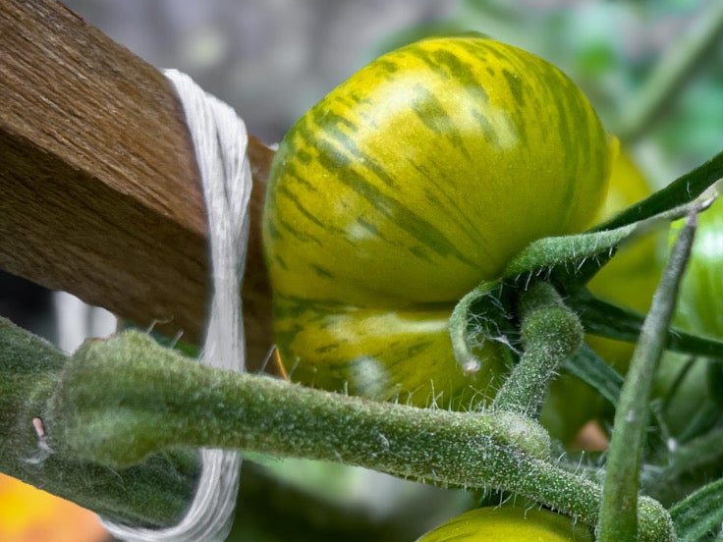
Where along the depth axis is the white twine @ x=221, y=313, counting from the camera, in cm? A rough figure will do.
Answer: Its depth is about 23 cm.
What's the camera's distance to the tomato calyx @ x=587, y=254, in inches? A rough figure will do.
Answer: It's about 8 in away.
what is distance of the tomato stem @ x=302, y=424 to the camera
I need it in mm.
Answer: Approximately 185 mm.
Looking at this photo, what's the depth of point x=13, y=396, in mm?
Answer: Roughly 205 mm.
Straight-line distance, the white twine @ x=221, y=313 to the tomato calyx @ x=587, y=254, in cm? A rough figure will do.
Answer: Close to 5 cm.
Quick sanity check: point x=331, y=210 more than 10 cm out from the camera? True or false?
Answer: True
